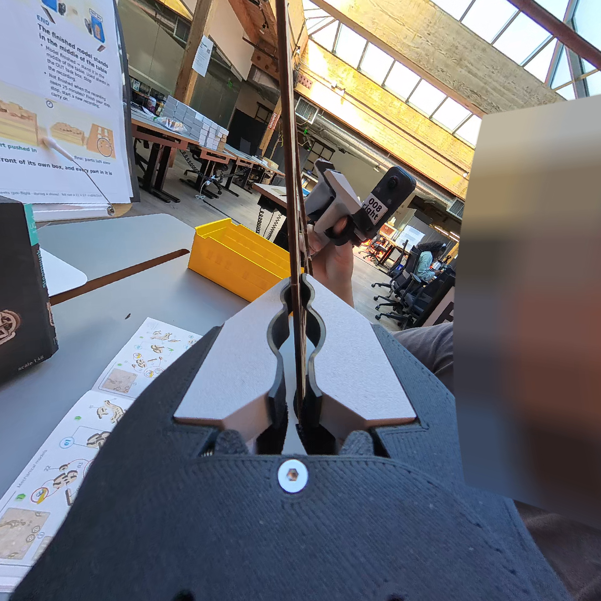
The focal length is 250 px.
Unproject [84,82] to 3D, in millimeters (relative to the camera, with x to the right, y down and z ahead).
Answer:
(-256, -259, 300)

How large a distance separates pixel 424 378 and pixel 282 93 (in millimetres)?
101

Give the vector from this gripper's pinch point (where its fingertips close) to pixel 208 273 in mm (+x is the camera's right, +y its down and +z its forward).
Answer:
(-220, -49, 448)

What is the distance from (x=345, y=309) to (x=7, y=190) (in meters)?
0.360

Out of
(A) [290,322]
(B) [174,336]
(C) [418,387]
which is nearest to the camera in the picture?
(C) [418,387]

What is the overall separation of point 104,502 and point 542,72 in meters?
7.551

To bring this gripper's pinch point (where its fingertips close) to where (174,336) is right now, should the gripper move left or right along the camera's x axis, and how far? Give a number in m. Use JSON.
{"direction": "left", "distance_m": 0.207}

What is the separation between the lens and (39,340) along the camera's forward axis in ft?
0.877

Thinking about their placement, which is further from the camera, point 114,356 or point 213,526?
point 114,356

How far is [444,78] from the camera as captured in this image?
11.130 ft

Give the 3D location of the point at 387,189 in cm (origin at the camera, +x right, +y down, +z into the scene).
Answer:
(12.5, -15.9, 36.1)

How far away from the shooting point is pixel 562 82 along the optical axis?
4.505m

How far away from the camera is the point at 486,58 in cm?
328.3

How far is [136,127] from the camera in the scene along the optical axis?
196.0cm

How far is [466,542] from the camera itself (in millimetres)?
42

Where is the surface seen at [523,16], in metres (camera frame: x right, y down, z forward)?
(3.663, -4.665, 4.136)

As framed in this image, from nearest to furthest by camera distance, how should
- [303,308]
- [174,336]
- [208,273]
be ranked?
1. [303,308]
2. [174,336]
3. [208,273]

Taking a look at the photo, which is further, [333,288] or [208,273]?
[208,273]

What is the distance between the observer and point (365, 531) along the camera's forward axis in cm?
4.3

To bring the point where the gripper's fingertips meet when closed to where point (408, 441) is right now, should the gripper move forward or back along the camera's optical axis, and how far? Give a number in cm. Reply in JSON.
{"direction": "back", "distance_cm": 9.3}

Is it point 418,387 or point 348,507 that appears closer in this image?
point 348,507

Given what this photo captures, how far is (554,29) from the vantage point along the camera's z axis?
10.164 feet

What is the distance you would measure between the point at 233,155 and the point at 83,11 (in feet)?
13.035

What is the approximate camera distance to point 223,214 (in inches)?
147.88

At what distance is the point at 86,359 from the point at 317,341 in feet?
1.155

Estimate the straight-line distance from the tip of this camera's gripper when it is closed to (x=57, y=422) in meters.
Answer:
0.293
